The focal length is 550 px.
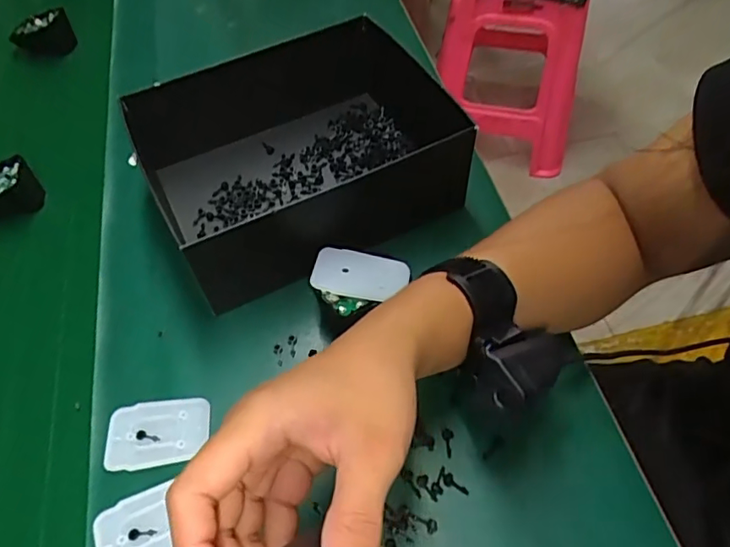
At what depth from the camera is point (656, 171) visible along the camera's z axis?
1.211 ft

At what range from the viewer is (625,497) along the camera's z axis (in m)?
0.33

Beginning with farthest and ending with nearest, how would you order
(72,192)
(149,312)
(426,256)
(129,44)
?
(72,192) > (129,44) > (426,256) > (149,312)

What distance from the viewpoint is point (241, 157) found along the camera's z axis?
514mm

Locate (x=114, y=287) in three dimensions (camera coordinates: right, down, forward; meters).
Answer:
(-0.196, 0.011, 0.428)

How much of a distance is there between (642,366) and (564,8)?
887 mm

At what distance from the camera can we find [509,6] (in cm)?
124.2

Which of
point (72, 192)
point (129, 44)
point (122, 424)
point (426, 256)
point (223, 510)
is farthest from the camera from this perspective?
point (72, 192)

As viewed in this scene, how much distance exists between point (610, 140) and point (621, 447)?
4.729 ft

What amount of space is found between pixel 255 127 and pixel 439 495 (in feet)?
1.22

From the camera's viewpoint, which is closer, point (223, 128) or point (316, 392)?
point (316, 392)

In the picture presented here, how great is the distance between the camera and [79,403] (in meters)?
0.39

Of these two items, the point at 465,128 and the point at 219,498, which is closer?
the point at 219,498

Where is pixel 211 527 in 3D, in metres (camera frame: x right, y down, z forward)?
(-0.057, 0.094, 0.203)

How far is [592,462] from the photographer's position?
1.134ft

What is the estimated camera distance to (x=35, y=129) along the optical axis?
0.69 m

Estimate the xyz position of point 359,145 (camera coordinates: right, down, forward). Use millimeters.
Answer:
(-5, -121, 521)

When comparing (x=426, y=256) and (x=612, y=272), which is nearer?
(x=612, y=272)

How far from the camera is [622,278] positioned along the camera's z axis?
0.40 meters

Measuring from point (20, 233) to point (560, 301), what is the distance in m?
0.46

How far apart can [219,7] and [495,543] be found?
0.77 m

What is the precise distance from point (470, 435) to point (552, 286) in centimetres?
11.8

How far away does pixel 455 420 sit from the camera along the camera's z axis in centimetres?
36.5
